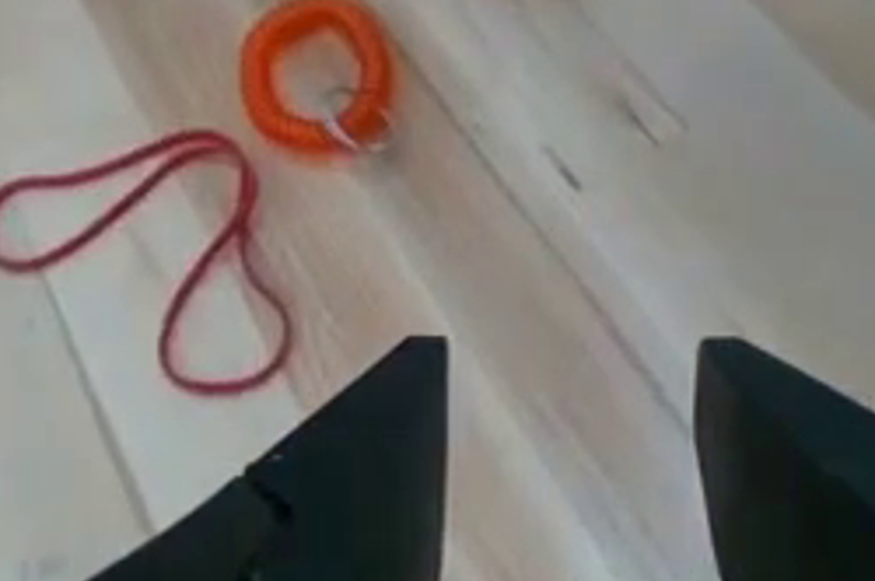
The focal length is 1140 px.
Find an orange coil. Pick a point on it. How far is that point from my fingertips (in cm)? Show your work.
Where the fingertips would meet: pixel (578, 378), depth ≈ 10.9 cm
Orange coil: pixel (320, 12), depth ≈ 34.8 cm
Ahead = object depth - fingertip depth = 34.8 - 10.9 = 23.9 cm
Right of the fingertips ≈ -5.6 cm
Down from the fingertips ≈ -7.1 cm
Straight-line distance = √(ahead² + right² + down²) = √(23.9² + (-5.6)² + (-7.1)²) = 25.6 cm
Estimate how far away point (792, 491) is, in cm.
8.1
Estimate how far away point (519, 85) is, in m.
0.33
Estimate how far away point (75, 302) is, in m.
0.31
